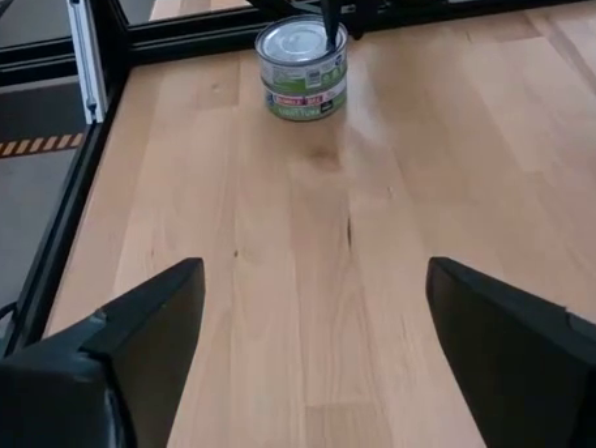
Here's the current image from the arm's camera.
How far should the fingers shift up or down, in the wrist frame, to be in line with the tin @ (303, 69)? Target offset 1.6 inches up.
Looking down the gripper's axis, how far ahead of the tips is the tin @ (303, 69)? Roughly 12.1 inches.
